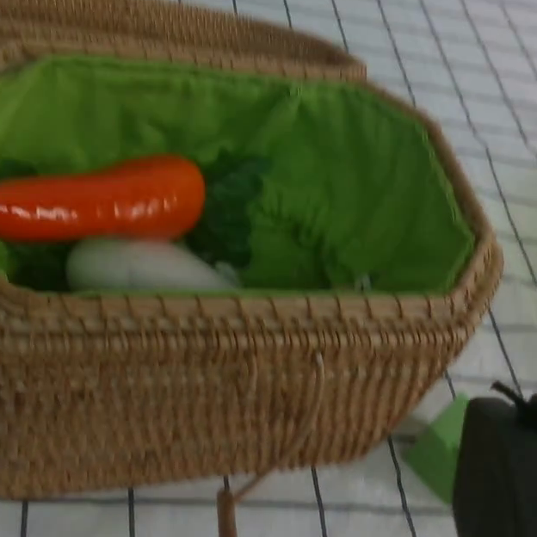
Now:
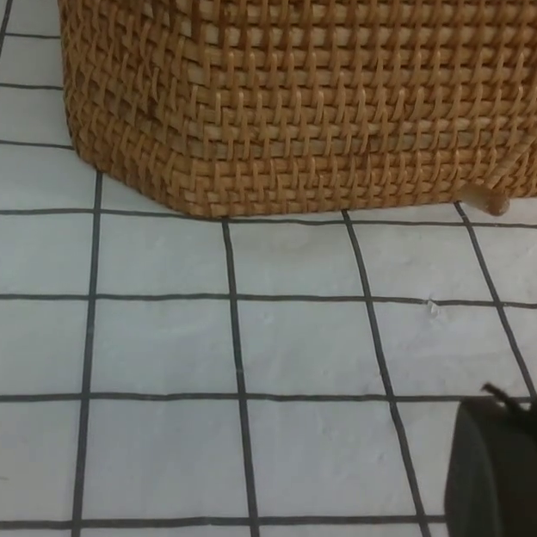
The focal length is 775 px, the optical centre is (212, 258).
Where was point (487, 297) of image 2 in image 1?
out of view
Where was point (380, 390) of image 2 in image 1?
out of view
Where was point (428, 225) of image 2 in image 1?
[198, 504]
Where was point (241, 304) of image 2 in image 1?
out of view
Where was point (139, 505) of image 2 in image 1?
out of view
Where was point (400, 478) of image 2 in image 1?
out of view
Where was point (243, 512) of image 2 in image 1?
out of view
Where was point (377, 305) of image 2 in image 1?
out of view
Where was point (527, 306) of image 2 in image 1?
out of view
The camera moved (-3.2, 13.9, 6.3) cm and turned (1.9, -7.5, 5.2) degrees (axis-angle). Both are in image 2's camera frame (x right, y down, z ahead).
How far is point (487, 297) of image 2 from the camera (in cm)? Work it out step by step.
Match in image 1: out of view, so can't triangulate
Depth ~ 27.8 cm
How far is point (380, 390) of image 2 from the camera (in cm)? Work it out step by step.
Match in image 1: out of view, so can't triangulate
Depth ~ 24.6 cm
